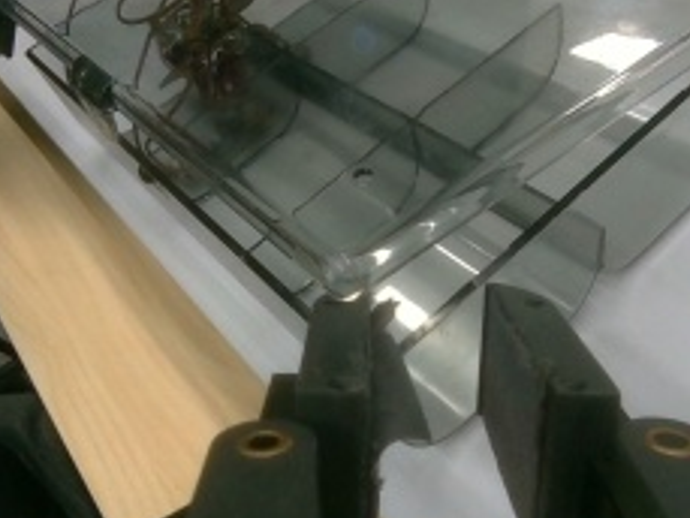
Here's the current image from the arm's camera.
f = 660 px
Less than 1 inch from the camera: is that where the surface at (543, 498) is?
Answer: no
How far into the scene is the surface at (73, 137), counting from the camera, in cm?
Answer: 26.0 centimetres
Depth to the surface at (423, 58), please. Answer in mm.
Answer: 227 millimetres
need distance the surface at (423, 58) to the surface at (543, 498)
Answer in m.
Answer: 0.182 metres
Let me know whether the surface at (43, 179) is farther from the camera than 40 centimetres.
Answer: no
